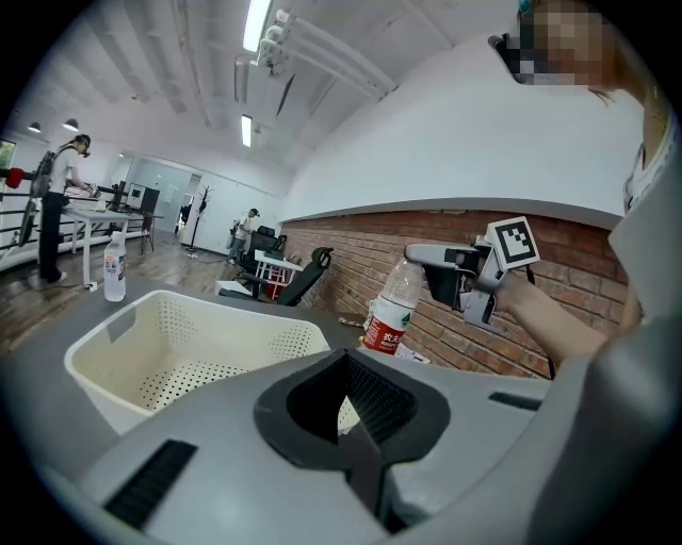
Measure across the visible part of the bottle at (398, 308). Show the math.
Actual size ≈ 6.0 cm
Edges: (377, 299), (412, 314)
Apparent size = √((412 − 377)² + (314 − 299)²) = 38 px
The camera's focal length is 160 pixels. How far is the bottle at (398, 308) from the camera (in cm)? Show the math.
Distance = focal length × actual size ÷ apparent size = 160 × 6.0 ÷ 38 = 25.3 cm
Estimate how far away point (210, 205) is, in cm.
349.8
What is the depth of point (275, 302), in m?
2.425
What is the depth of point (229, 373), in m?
0.278
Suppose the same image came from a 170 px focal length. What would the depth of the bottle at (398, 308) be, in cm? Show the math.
Distance = focal length × actual size ÷ apparent size = 170 × 6.0 ÷ 38 = 26.8 cm
